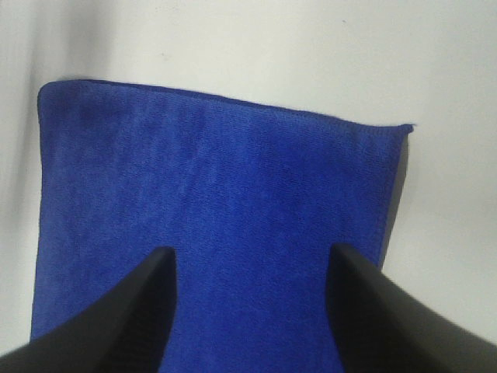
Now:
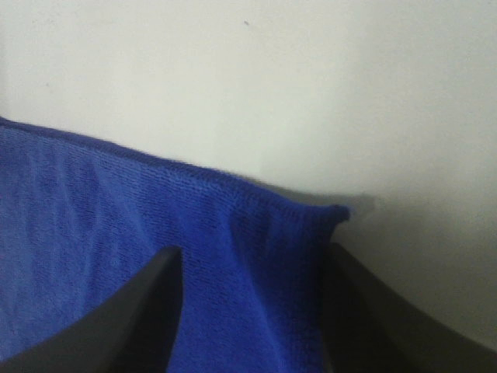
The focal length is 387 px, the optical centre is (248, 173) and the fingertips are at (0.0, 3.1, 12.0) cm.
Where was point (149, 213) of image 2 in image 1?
[256, 139]
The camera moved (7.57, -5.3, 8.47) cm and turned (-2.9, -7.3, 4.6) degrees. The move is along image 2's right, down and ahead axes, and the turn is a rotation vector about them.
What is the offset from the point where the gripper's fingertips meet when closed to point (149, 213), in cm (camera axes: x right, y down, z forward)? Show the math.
Match in image 1: (256, 139)
Lens distortion: small
With the camera's turn undone = (256, 139) rotated by (2.9, 7.3, -4.6) degrees = (302, 116)
Disparity in x = 302 - 149 = 153 px
Pixels from centre = 302 - 248 = 54 px
Depth = (focal length × move right - pixels from centre × move ahead) / disparity = (387 × 7.57 - 54 × 8.47) / 153 = (2929.59 - 457.38) / 153 = 2472.21 / 153 = 16.2 cm
Right of the camera = (x - centre x) × depth / focal length = (149 - 248) × 16.2 / 387 = -4.1 cm
Down from the camera = (y - centre y) × depth / focal length = (213 - 173) × 16.2 / 387 = 1.7 cm
Offset = (right, down, depth) - fingertips = (-4.1, 1.7, 16.2) - (0.0, 3.1, 12.0) = (-4.1, -1.4, 4.2) cm
Would closing now pinch that exact spot? no
